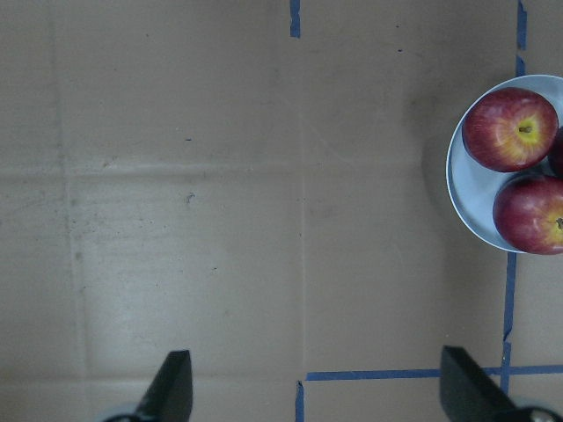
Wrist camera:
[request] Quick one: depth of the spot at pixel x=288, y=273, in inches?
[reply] 17.6 in
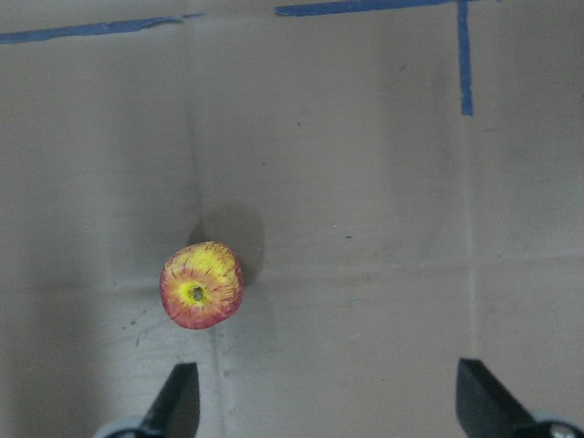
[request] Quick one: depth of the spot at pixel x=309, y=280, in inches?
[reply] 15.4 in
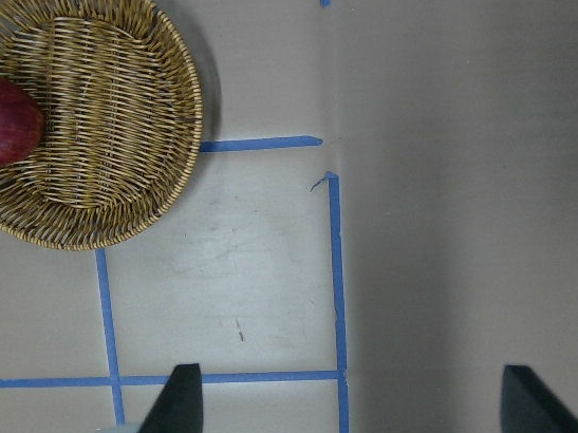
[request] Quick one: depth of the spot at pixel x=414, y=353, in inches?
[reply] 19.0 in
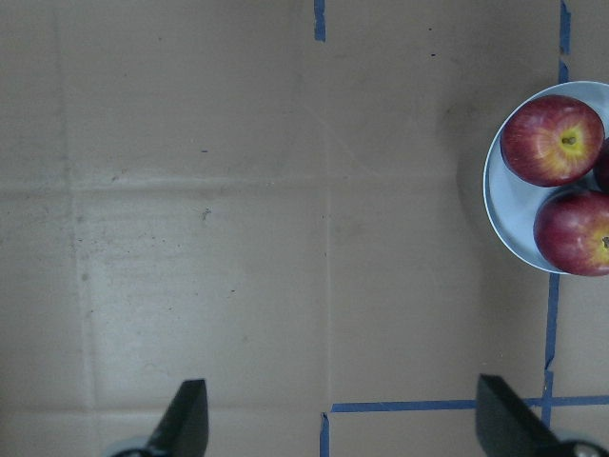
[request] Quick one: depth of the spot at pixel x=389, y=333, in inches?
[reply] 17.8 in
